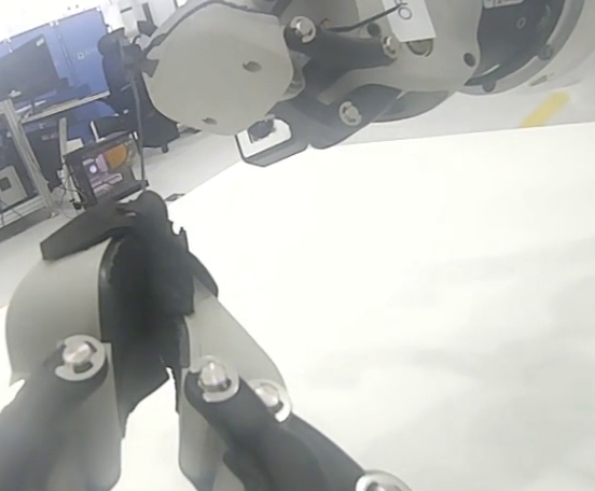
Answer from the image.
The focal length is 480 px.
Q: Of pixel (x=524, y=424) and pixel (x=582, y=17), which has the smaller depth?
a: pixel (x=524, y=424)
b: pixel (x=582, y=17)
A: b
Q: Which one is farther, camera-wise: pixel (x=206, y=144) or pixel (x=168, y=484)?
a: pixel (x=168, y=484)
b: pixel (x=206, y=144)
A: b
Q: Work out how far pixel (x=579, y=195) is from the camera's viewpoint.
a: 80.7 centimeters
b: 52.0 centimeters
c: 33.5 centimeters
A: b
Q: depth of pixel (x=420, y=339)
a: 71.6 centimeters
b: 37.4 centimeters
A: b
Q: depth from camera for pixel (x=577, y=74)
a: 25.1 centimeters
b: 15.1 centimeters
c: 41.6 centimeters
d: 9.1 centimeters
A: a
